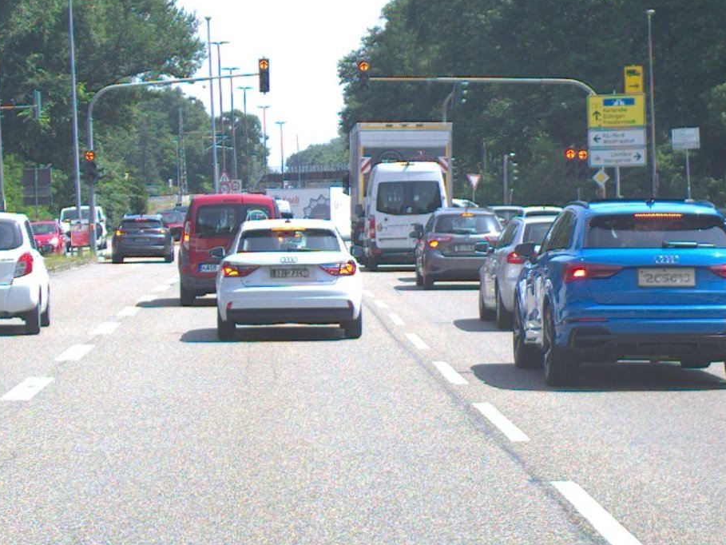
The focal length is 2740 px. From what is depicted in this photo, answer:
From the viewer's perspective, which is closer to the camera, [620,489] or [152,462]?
[620,489]

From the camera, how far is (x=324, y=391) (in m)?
22.4

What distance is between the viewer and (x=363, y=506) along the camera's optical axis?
13931 millimetres

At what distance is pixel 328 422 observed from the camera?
19.4m

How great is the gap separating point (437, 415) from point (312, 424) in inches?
42.9

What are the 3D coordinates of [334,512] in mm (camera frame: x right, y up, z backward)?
(-146, -1194, -13702)

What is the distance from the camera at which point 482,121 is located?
74.8 m

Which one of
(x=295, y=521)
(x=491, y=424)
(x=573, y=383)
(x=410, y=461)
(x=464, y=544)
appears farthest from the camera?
(x=573, y=383)

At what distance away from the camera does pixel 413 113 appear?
74.6 metres

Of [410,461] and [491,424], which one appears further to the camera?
[491,424]

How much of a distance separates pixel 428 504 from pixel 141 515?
1.54 metres

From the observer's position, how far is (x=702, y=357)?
23246mm

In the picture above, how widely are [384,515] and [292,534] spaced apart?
83 cm

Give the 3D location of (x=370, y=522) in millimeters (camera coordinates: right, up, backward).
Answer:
(33, -1201, -13256)

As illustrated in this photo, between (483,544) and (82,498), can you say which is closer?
(483,544)

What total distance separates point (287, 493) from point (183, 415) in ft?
17.5

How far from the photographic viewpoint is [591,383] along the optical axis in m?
23.4

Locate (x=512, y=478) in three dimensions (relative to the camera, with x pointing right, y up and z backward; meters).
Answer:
(0.84, -1.15, -15.43)

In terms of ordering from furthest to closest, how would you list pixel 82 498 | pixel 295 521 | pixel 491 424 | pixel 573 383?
pixel 573 383 > pixel 491 424 > pixel 82 498 > pixel 295 521

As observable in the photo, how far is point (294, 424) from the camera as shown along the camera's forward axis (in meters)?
19.1

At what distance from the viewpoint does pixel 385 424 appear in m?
19.1

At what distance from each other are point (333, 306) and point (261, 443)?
557 inches

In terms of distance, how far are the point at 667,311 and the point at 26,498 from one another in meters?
9.12
